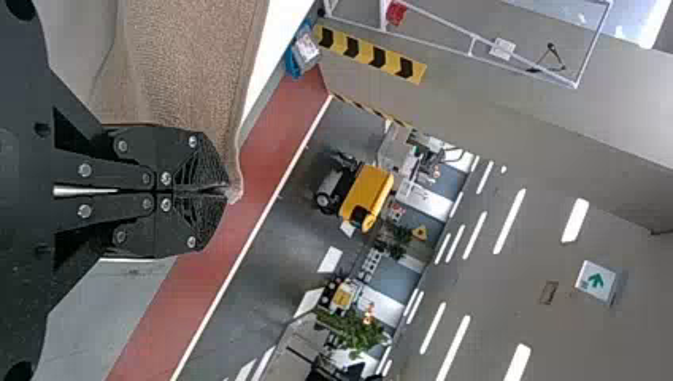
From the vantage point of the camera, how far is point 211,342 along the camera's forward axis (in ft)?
10.518

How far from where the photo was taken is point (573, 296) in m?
3.042

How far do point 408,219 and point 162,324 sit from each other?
1265.3cm

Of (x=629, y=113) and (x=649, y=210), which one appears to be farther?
(x=649, y=210)

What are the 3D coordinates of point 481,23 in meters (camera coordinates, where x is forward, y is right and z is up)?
(2.133, 0.873, 1.036)

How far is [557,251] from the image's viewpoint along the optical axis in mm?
3769

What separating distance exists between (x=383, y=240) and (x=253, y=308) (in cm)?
1096.3

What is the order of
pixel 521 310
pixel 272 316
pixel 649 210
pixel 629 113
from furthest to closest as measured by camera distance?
pixel 272 316
pixel 521 310
pixel 649 210
pixel 629 113

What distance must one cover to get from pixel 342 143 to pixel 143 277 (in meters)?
2.879

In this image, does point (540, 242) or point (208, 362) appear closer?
point (208, 362)

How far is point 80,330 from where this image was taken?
1.597 metres

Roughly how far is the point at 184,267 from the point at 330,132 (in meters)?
2.077

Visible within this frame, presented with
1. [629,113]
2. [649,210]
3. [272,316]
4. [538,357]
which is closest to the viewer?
[629,113]

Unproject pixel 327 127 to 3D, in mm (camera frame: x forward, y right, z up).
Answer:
(3581, -145, 636)

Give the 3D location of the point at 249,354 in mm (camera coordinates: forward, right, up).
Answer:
(4647, -1243, -2248)

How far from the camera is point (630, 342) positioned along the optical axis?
219.6 cm

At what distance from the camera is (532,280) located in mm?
4068

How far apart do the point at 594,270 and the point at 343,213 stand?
94.55 inches

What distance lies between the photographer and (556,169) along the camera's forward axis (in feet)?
7.613

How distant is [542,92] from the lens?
196.5 centimetres

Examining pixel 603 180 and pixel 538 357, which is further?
pixel 538 357

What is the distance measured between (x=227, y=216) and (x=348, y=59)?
139.5cm

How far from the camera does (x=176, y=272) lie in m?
2.174
